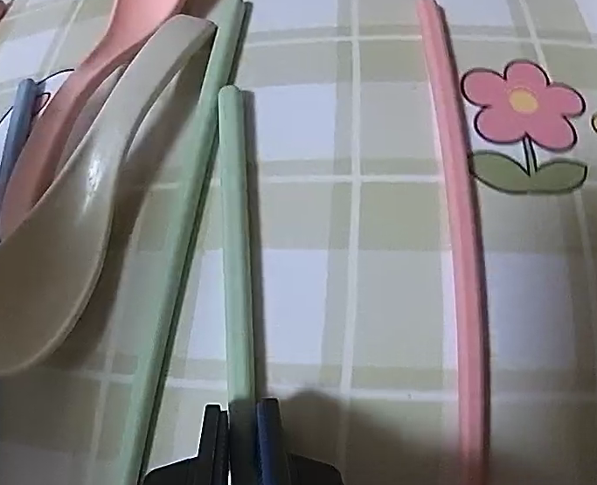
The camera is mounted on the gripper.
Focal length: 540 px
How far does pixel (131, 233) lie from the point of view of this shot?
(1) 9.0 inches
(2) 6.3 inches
2
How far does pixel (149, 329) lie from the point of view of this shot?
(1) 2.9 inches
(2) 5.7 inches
2
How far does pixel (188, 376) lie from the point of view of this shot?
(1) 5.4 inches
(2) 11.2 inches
1
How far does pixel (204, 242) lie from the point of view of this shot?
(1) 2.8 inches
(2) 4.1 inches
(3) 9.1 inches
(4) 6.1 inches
4
